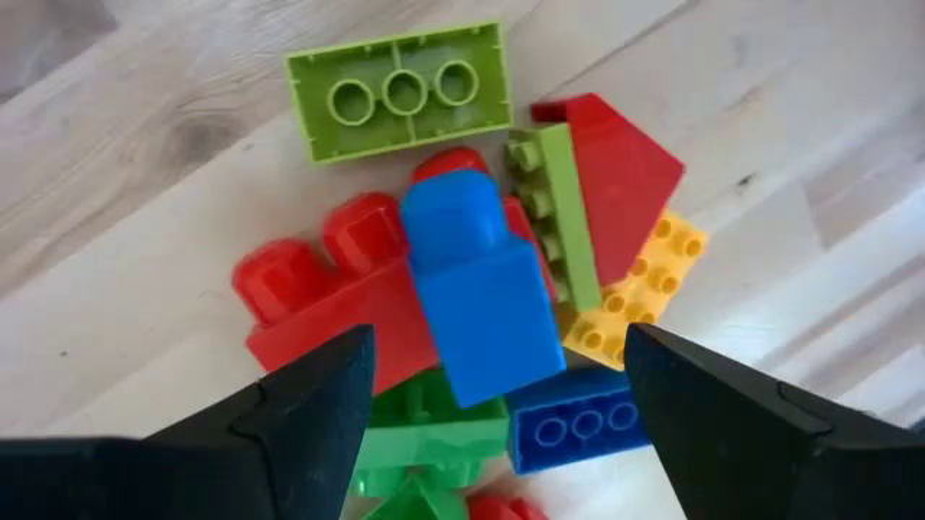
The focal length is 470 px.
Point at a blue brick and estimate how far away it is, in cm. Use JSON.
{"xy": [477, 289], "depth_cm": 12.1}
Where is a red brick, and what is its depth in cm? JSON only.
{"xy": [325, 295], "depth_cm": 14.7}
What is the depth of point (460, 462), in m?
0.178
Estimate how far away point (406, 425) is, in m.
0.162
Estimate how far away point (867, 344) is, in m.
0.240
